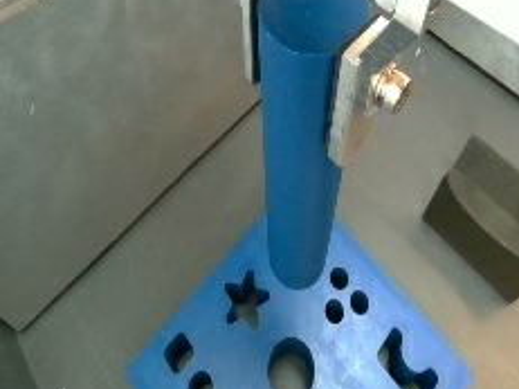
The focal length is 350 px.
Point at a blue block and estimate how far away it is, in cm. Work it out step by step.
Position in the image: (207, 340)
Edges: (156, 337), (441, 337)
Span in pixels = 441 - 156 = 285 px
Real span ≈ 26.7 cm
Depth = focal length × real span / span in pixels = 350 × 26.7 / 285 = 32.8 cm
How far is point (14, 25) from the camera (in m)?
0.354
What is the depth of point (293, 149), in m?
0.142
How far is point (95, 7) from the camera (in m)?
0.387
